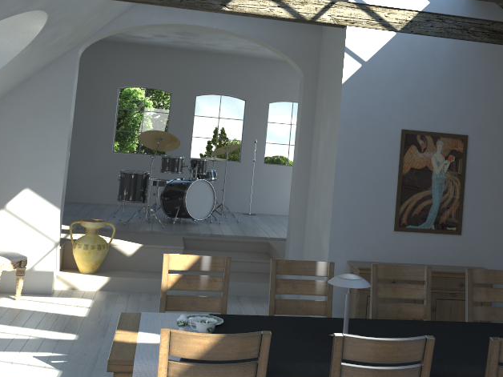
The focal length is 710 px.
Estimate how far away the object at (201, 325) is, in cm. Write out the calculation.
Edges: (189, 323), (216, 324)
Real size ≈ 15.1 cm
Size in pixels = √((216 - 189)² + (324 - 323)²) = 27 px
Distance = focal length × real size / size in pixels = 710 × 15.1 / 27 = 397.1 cm
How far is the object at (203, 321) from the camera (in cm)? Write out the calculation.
Edges: (187, 322), (223, 322)
Real size ≈ 20.5 cm
Size in pixels = 223 - 187 = 36 px
Distance = focal length × real size / size in pixels = 710 × 20.5 / 36 = 404.3 cm
